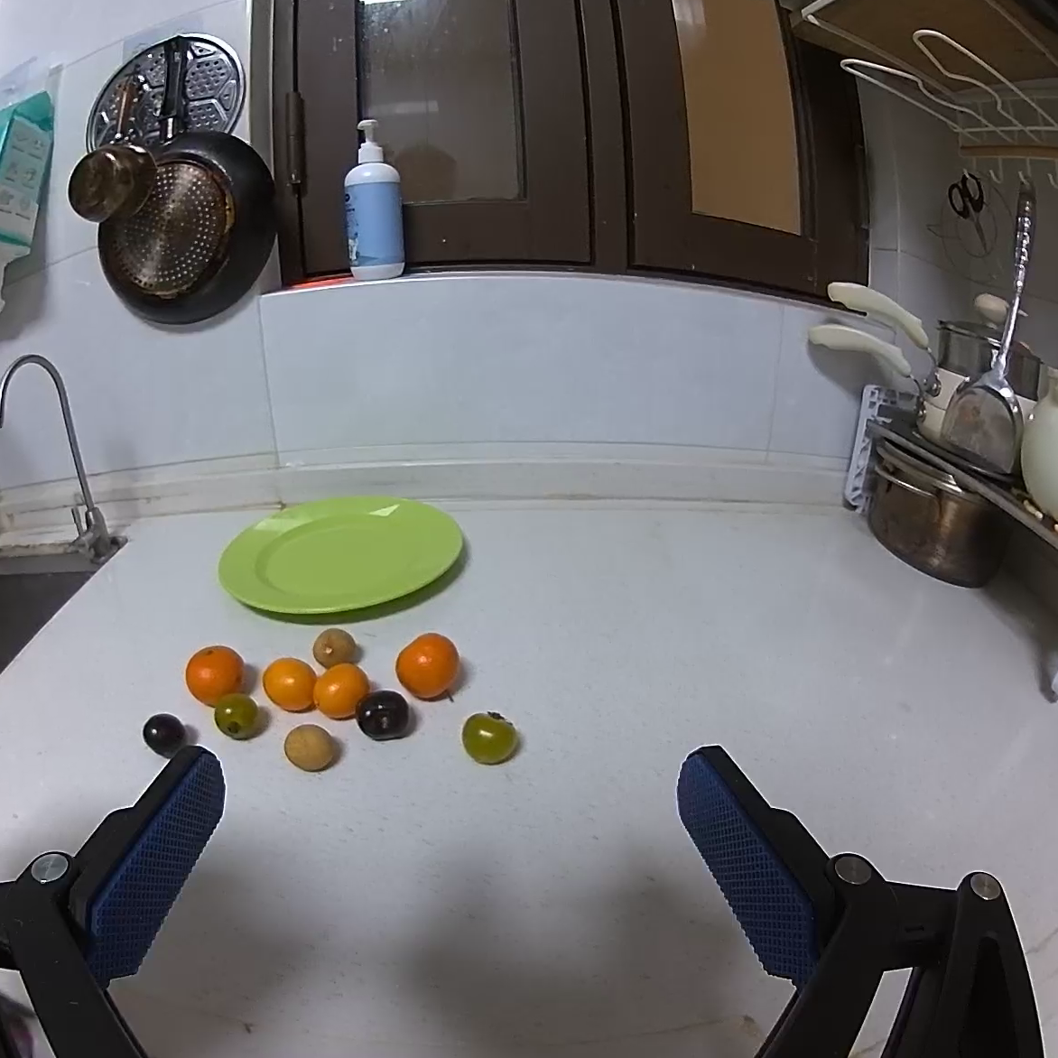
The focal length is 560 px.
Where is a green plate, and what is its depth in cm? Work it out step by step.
Pixel: (334, 555)
Edge pixels: (218, 575), (461, 534)
Apparent size = √((461 − 218)² + (575 − 534)²) = 246 px
Actual size ≈ 21.9 cm
Distance from the camera = focal length × actual size / apparent size = 560 × 21.9 / 246 = 49.9 cm
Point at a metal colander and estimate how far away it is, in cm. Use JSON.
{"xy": [163, 250], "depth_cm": 45.1}
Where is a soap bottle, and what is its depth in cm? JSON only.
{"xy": [375, 185], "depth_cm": 46.3}
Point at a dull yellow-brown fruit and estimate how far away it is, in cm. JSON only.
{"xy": [309, 747], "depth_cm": 28.4}
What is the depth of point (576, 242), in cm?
54.0
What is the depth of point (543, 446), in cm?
60.3
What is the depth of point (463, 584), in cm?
46.5
